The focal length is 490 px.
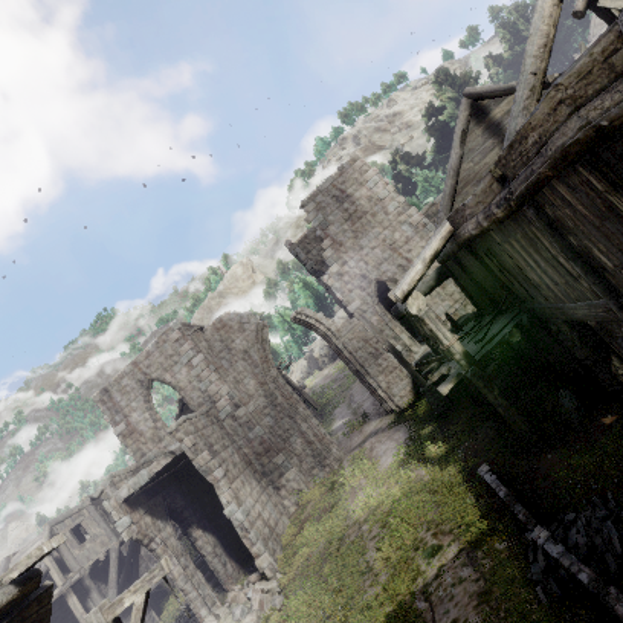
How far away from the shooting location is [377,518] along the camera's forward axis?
16016mm

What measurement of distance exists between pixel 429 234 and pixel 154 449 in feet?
57.6

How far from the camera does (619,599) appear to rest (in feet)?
23.1

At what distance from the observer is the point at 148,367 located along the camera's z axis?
2535 cm

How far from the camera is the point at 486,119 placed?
17613 mm

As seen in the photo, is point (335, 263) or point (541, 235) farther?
point (335, 263)

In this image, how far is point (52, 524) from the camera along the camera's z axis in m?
27.4

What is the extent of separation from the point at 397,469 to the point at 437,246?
8.62m

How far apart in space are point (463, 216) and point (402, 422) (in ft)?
41.2

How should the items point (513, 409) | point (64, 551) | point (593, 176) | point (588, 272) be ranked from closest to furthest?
point (593, 176)
point (588, 272)
point (513, 409)
point (64, 551)

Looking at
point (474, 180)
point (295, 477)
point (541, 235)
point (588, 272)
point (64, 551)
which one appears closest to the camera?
point (588, 272)

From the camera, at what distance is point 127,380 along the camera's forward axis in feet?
83.4

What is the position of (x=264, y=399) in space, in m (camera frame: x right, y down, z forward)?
(-2.43, 4.27, 25.07)

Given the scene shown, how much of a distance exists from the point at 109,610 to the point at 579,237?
909 centimetres

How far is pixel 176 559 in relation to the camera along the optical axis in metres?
19.9

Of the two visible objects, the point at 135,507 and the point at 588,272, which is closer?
the point at 588,272

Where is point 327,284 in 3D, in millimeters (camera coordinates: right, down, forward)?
(742, -1462, 25261)

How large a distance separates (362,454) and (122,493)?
32.9ft

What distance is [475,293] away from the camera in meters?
17.0

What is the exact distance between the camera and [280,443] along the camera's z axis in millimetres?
24664

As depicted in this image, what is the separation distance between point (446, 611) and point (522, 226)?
7495mm

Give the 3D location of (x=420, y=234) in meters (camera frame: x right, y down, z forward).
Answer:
(5.47, -4.01, 25.00)

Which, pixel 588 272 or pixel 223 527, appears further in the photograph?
pixel 223 527
